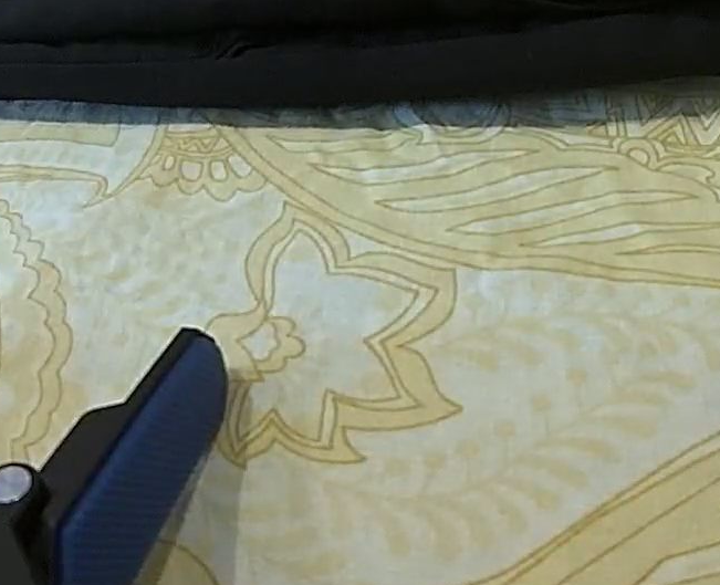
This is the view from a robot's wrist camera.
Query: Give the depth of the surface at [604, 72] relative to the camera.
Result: 150 millimetres.
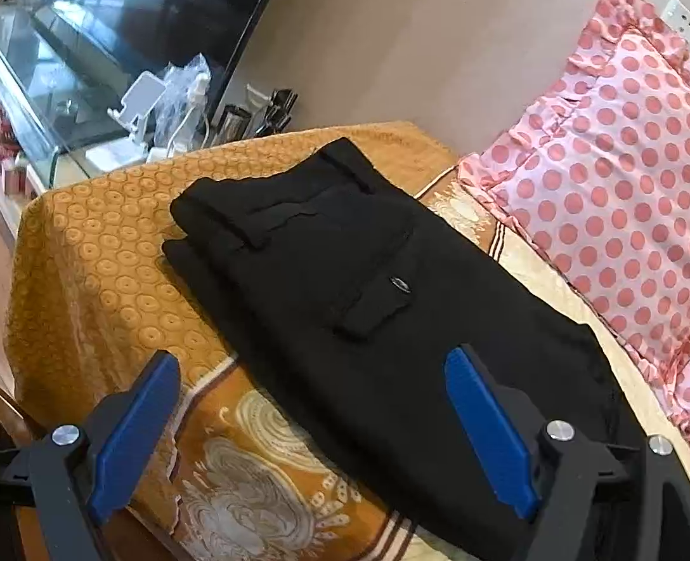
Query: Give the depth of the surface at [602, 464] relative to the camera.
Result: 62 millimetres.
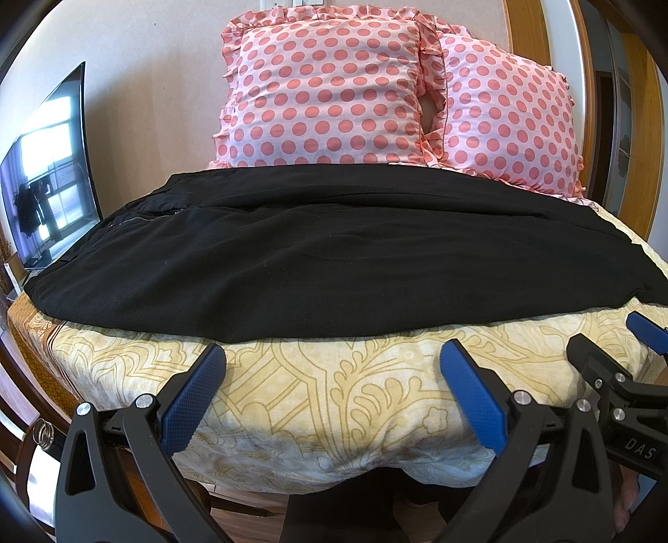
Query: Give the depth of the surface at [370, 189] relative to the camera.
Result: 278 millimetres.
